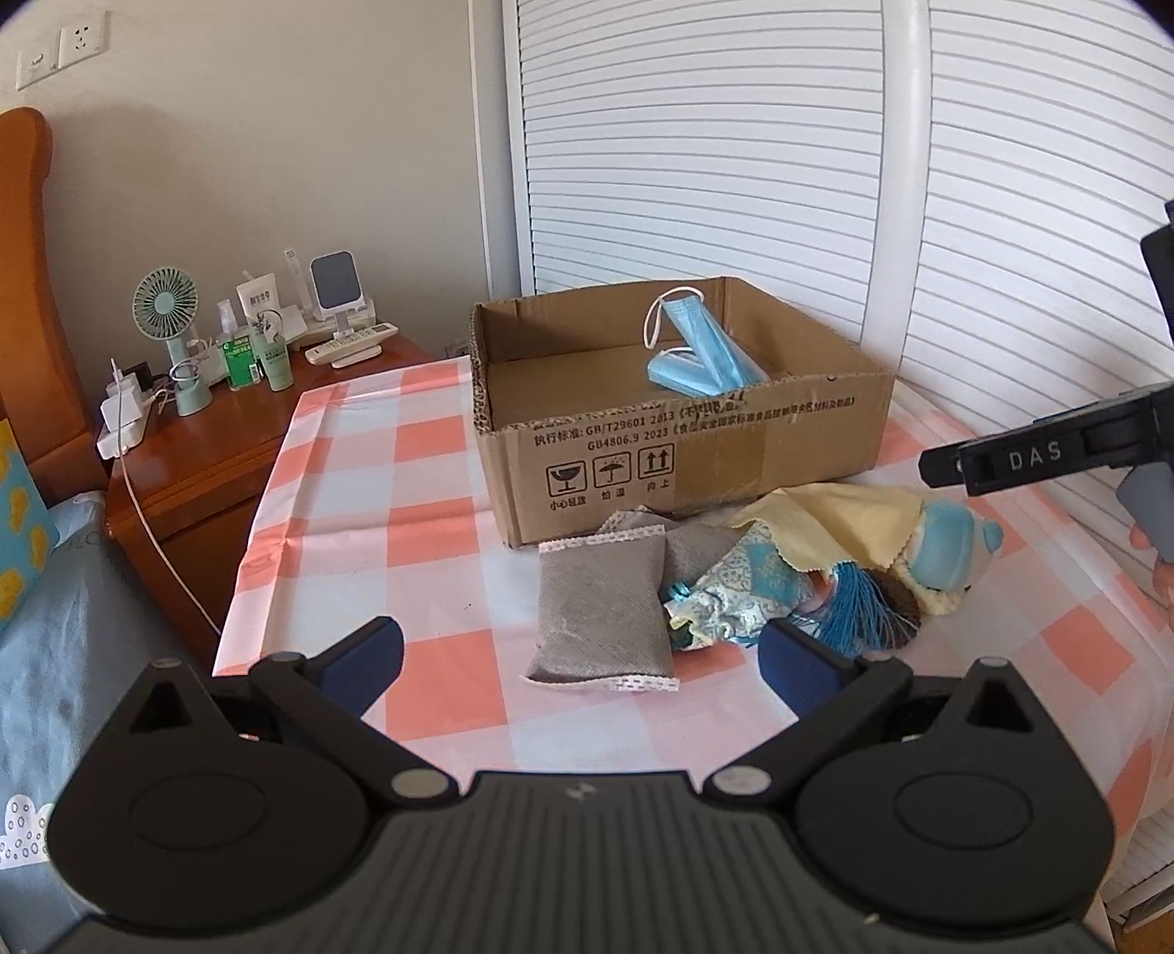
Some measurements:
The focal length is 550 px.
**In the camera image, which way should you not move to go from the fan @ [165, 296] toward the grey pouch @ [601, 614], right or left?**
left

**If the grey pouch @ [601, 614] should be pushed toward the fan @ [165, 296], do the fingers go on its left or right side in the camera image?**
right

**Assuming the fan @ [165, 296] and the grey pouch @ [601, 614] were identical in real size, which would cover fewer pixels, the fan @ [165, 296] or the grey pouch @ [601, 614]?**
the fan

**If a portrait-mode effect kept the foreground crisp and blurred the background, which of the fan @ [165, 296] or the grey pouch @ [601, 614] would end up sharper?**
the grey pouch

